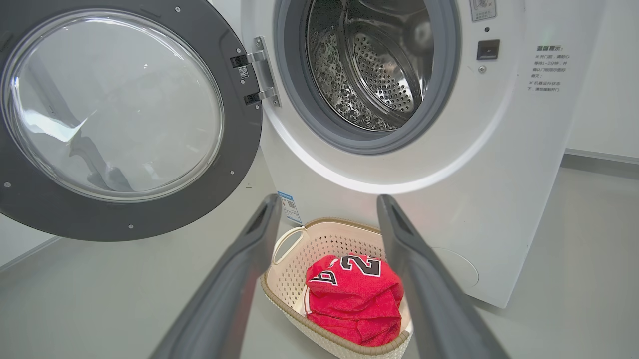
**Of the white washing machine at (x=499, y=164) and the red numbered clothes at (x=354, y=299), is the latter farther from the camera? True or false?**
true

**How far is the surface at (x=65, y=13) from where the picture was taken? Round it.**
around 0.29 m

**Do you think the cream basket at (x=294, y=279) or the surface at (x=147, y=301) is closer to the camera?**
the cream basket at (x=294, y=279)

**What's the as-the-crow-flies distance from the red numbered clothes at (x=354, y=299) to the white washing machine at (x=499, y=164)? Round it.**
around 0.32 m

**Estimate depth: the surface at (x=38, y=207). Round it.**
around 0.34 m

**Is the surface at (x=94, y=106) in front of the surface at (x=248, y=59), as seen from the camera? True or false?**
true

